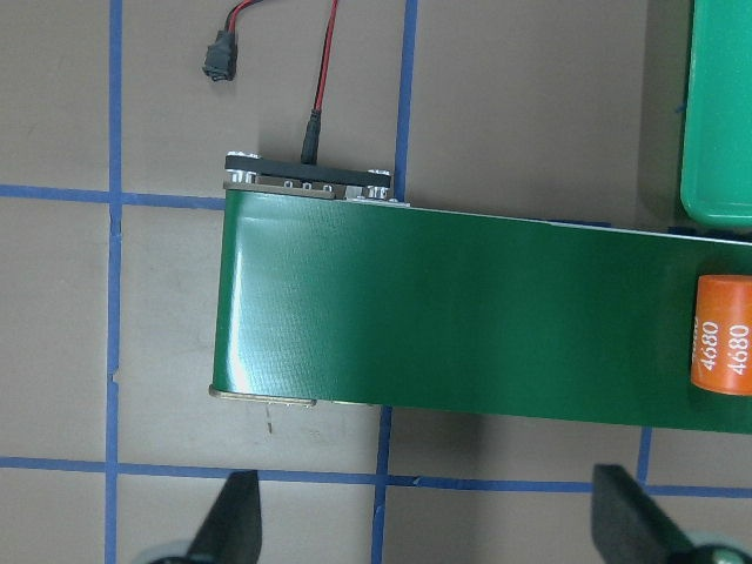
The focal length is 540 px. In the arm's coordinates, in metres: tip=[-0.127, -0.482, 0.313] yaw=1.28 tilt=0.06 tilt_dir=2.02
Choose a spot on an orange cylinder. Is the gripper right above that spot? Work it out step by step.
Orange cylinder: pixel (722, 370)
Where the gripper would land: (383, 338)
Error right in the image ≈ 0.242 m
Error up in the image ≈ -0.027 m
Image right, in the arm's axes = (cos(yaw), sin(yaw)) = (cos(1.28), sin(1.28)) = (0.287, 0.958)
Image up, in the arm's axes = (-sin(yaw), cos(yaw)) = (-0.958, 0.287)
Move = error right × image right + error up × image up = 0.242 × (0.287, 0.958) + (-0.027) × (-0.958, 0.287) = (0.095, 0.224) m
Target = tip + move = (-0.127, -0.482) + (0.095, 0.224) = (-0.032, -0.258) m
Length of the move = √(0.095² + 0.224²) = 0.243 m
Lined up (within 0.02 m)? 0.243 ≥ 0.02, so no
